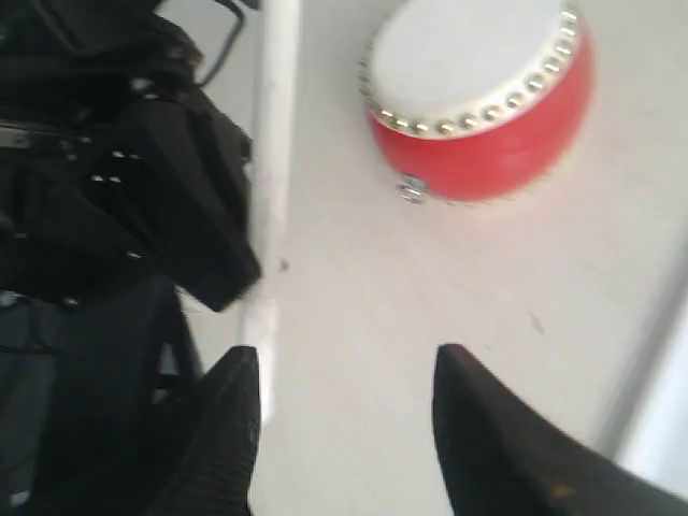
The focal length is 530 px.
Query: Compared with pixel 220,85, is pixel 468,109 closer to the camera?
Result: yep
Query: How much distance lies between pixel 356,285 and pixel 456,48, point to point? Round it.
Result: 18 cm
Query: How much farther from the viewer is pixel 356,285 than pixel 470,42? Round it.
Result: 10 cm
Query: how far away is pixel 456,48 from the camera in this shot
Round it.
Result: 29 cm
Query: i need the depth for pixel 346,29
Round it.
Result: 50 cm
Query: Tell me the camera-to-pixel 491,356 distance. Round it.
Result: 33 cm
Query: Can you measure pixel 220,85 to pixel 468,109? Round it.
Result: 36 cm
